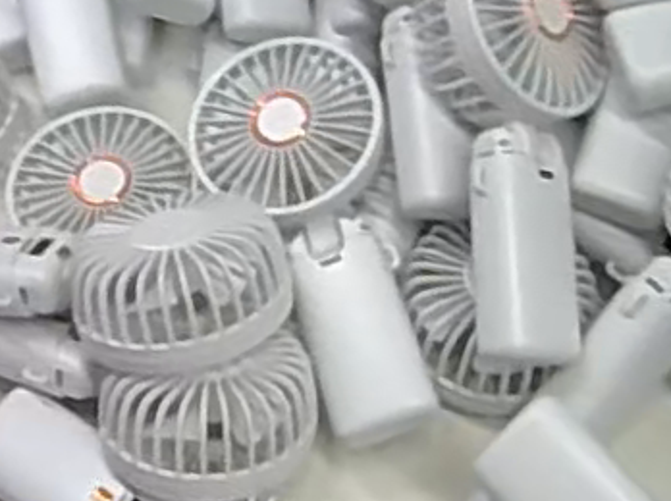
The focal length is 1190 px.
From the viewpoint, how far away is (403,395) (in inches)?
18.91

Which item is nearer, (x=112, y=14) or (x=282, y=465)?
(x=282, y=465)

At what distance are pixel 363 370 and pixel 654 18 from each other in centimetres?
18.7

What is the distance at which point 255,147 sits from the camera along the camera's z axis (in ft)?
1.727

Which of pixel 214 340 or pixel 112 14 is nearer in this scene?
pixel 214 340

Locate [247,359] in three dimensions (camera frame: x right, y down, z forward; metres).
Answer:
(-0.035, 0.043, 0.480)

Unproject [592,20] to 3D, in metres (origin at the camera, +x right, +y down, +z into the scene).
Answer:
(0.109, -0.097, 0.498)

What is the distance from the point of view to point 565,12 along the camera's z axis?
0.487 m

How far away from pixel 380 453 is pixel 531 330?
10.1 centimetres

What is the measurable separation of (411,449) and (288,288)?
0.097 m

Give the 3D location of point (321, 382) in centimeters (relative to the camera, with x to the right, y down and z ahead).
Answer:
(-0.6, 5.4, 49.1)

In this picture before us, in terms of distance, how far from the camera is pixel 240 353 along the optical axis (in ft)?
1.543

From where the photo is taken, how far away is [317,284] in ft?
1.648

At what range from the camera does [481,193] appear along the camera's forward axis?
1.545ft

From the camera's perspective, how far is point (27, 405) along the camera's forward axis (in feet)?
1.676

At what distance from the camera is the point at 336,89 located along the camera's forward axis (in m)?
0.555

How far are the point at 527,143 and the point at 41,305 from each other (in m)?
0.208

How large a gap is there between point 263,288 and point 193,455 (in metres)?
0.069

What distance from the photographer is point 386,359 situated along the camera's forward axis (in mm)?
487

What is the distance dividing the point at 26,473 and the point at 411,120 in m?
0.219
